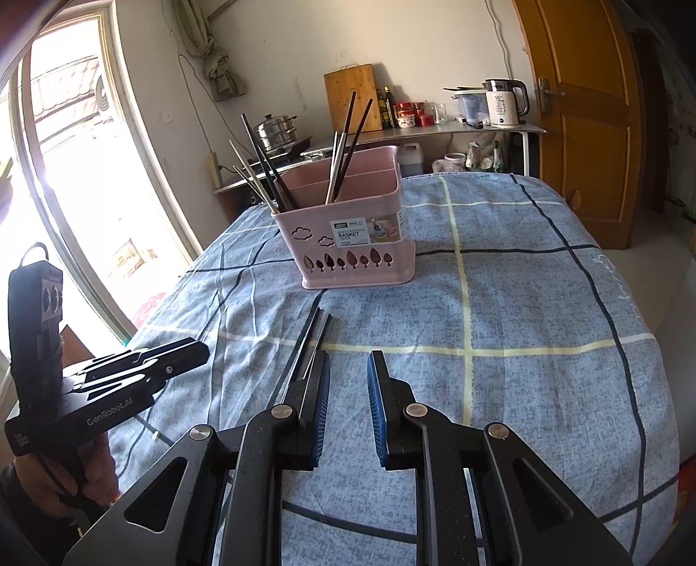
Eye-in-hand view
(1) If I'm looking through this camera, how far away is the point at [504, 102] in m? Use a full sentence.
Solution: Relative to the camera, the point at [504, 102] sits at a depth of 0.78 meters.
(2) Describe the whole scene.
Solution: A table covered with a blue cloth with dark and pale lines stands in a room, with a pink plastic basket of chopsticks on it and more chopsticks lying in front. Behind it, a counter along the wall holds a metal pot, a wooden board, bottles, jars and a kettle. There is a bright window on the left and an open wooden door on the right, and two black gripper devices are in the foreground.
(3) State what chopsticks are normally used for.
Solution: Picking up and eating food.
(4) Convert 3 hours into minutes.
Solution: Three hours is 180 minutes.
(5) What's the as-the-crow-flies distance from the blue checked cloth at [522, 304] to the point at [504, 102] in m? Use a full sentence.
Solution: Going straight from the blue checked cloth at [522, 304] to the point at [504, 102] covers 1.13 meters.
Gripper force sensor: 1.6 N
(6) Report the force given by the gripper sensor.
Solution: The gripper force sensor reads 1.6 N.
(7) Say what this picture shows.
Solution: A black gripper faces a cloth-covered table holding a pink basket with chopsticks in it, while a hand holds another black gripper device at the left.
